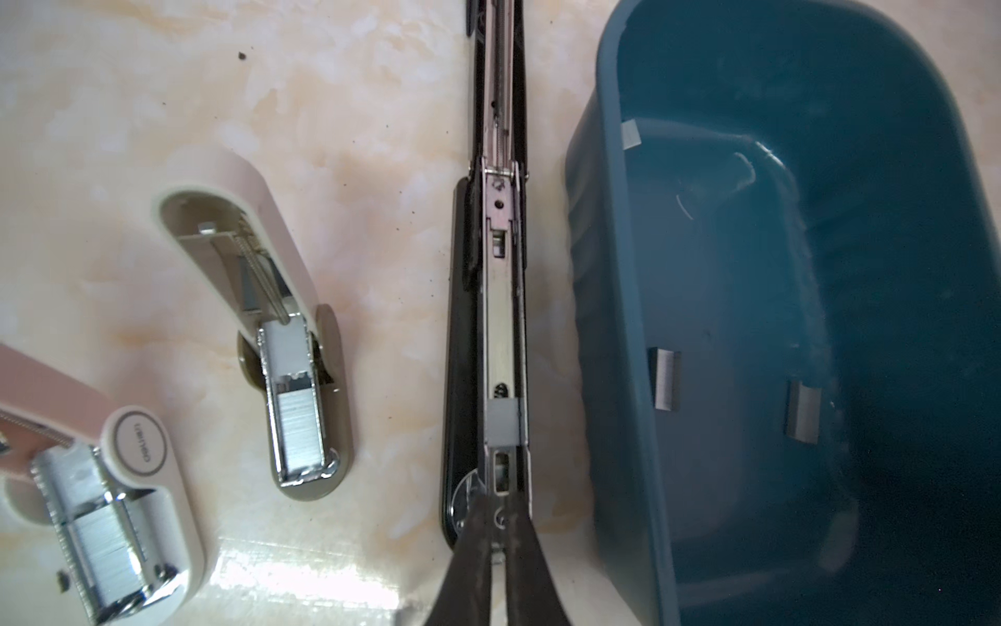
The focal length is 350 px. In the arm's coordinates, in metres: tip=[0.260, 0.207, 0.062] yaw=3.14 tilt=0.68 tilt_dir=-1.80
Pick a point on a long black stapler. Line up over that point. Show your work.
Long black stapler: pixel (501, 298)
Going straight down, the gripper lands at: (478, 484)
Offset right in the image ≈ 0.008 m
Offset up in the image ≈ 0.062 m
Image right, in the arm's axes = (cos(yaw), sin(yaw)) = (cos(3.14), sin(3.14)) = (-1.000, 0.002)
Image up, in the arm's axes = (-sin(yaw), cos(yaw)) = (-0.002, -1.000)
Move = offset right * image right + offset up * image up = 0.008 * (-1.000, 0.002) + 0.062 * (-0.002, -1.000) = (-0.008, -0.062) m
Target = tip + move = (0.260, 0.207) + (-0.008, -0.062) = (0.252, 0.145) m
Distance to move = sqrt((-0.008)^2 + (-0.062)^2) = 0.063 m
Lined up before the move (within 0.02 m)? 0.063 >= 0.02, so no
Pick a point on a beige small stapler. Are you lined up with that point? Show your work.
Beige small stapler: pixel (292, 390)
Going straight down, the gripper lands at: (478, 484)
Offset right in the image ≈ -0.065 m
Offset up in the image ≈ 0.031 m
Image right, in the arm's axes = (cos(yaw), sin(yaw)) = (cos(3.14), sin(3.14)) = (-1.000, 0.002)
Image up, in the arm's axes = (-sin(yaw), cos(yaw)) = (-0.002, -1.000)
Move = offset right * image right + offset up * image up = -0.065 * (-1.000, 0.002) + 0.031 * (-0.002, -1.000) = (0.065, -0.031) m
Target = tip + move = (0.260, 0.207) + (0.065, -0.031) = (0.325, 0.176) m
Distance to move = sqrt(0.065^2 + (-0.031)^2) = 0.072 m
Lined up (within 0.02 m)? 0.072 >= 0.02, so no
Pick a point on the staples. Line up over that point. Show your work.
Staples: pixel (663, 380)
Going straight down, the gripper lands at: (478, 484)
Offset right in the image ≈ 0.091 m
Offset up in the image ≈ 0.034 m
Image right, in the arm's axes = (cos(yaw), sin(yaw)) = (cos(3.14), sin(3.14)) = (-1.000, 0.002)
Image up, in the arm's axes = (-sin(yaw), cos(yaw)) = (-0.002, -1.000)
Move = offset right * image right + offset up * image up = 0.091 * (-1.000, 0.002) + 0.034 * (-0.002, -1.000) = (-0.091, -0.034) m
Target = tip + move = (0.260, 0.207) + (-0.091, -0.034) = (0.169, 0.173) m
Distance to move = sqrt((-0.091)^2 + (-0.034)^2) = 0.097 m
Lined up before the move (within 0.02 m)? 0.097 >= 0.02, so no
